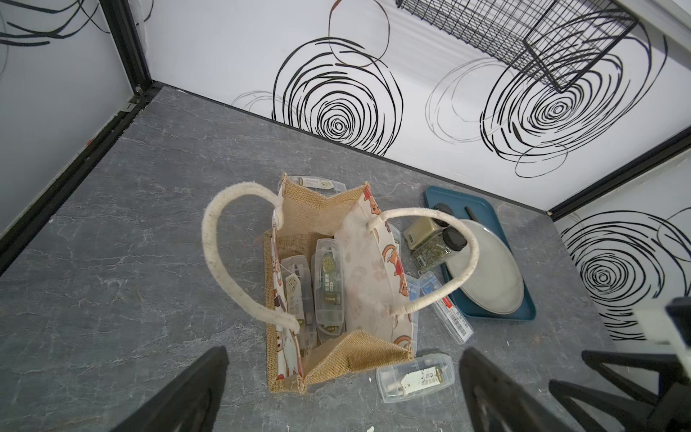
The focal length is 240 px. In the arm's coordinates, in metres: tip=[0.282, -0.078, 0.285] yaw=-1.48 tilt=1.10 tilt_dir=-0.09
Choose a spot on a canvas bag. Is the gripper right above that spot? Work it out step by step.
Canvas bag: pixel (344, 216)
Spot straight below the gripper: (268, 383)
Error right in the picture ≈ 0.073 m
Error up in the picture ≈ 0.209 m
Picture right, in the arm's axes = (cos(yaw), sin(yaw)) = (cos(-1.48), sin(-1.48)) = (0.091, -0.996)
Picture up, in the arm's axes = (-sin(yaw), cos(yaw)) = (0.996, 0.091)
Move = error right × picture right + error up × picture up = 0.073 × (0.091, -0.996) + 0.209 × (0.996, 0.091) = (0.215, -0.054) m
New position = tip + move = (0.282, -0.078) + (0.215, -0.054) = (0.497, -0.132) m
Distance to move = √(0.215² + (-0.054)²) = 0.222 m
Lined up (within 0.02 m)? 0.222 ≥ 0.02, so no
